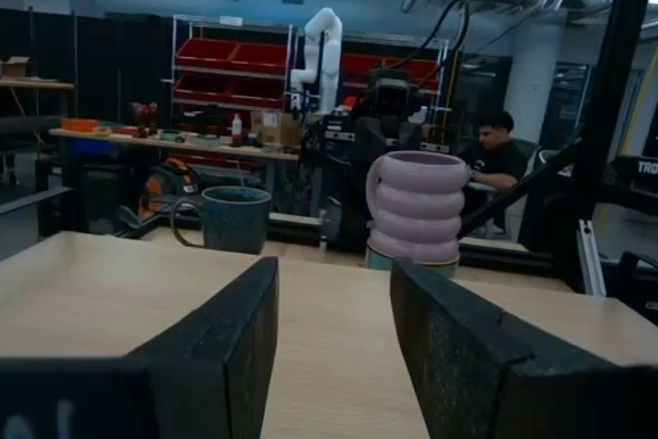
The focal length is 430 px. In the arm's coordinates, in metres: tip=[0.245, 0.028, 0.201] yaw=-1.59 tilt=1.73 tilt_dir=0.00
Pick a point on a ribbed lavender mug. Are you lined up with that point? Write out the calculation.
Ribbed lavender mug: at (416, 181)
Spot straight below the gripper: below the picture
Offset right in the picture ~ 0.097 m
Offset up in the picture ~ 0.303 m
Picture right, in the arm's axes = (cos(yaw), sin(yaw)) = (cos(-1.59), sin(-1.59)) = (-0.019, -1.000)
Picture up, in the arm's axes = (-sin(yaw), cos(yaw)) = (1.000, -0.019)
Move = offset right * picture right + offset up * picture up = 0.097 * (-0.019, -1.000) + 0.303 * (1.000, -0.019) = (0.301, -0.103) m
New position = tip + move = (0.245, 0.028) + (0.301, -0.103) = (0.546, -0.075) m
Distance to move = sqrt(0.301**2 + (-0.103)**2) = 0.318 m
Lined up (within 0.02 m)? 0.318 >= 0.02, so no
